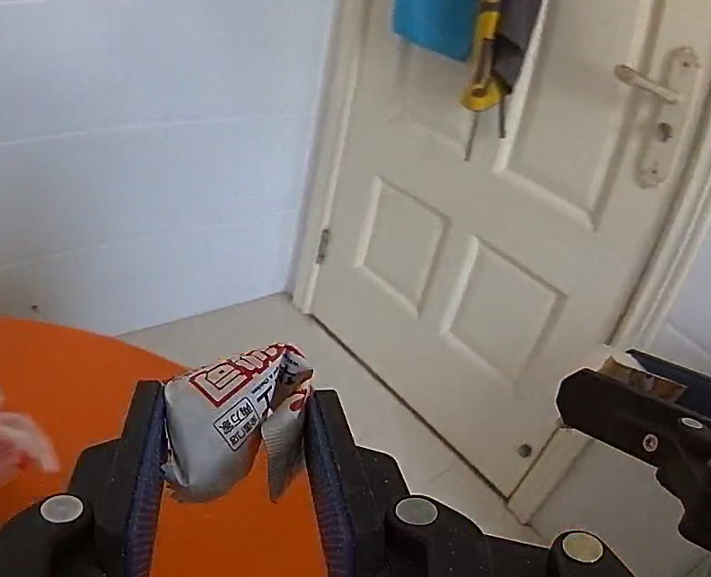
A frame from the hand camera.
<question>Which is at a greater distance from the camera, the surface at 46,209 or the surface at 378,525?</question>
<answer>the surface at 46,209</answer>
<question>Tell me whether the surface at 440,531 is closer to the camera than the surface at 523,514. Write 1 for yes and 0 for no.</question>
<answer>1</answer>
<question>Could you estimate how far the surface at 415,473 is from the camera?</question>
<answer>approximately 49.5in</answer>
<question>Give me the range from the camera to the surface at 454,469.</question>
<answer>approximately 50.5in</answer>
